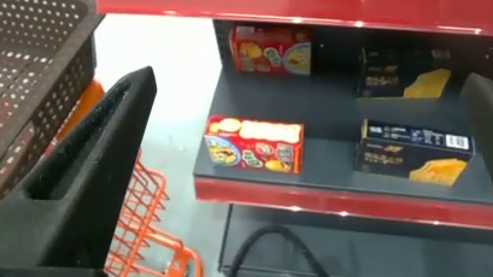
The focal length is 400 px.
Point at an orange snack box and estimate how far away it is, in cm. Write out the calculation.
Pixel: (270, 48)
Edges: (230, 48), (310, 51)
Apparent span = sqrt((310 - 230)**2 + (51 - 48)**2) = 80 px
Physical span ~ 16.5 cm
Distance from the camera = focal length * physical span / apparent span = 400 * 16.5 / 80 = 82.5 cm
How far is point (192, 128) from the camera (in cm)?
145.7
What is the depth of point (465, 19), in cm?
31.6
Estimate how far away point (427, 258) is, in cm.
111.3
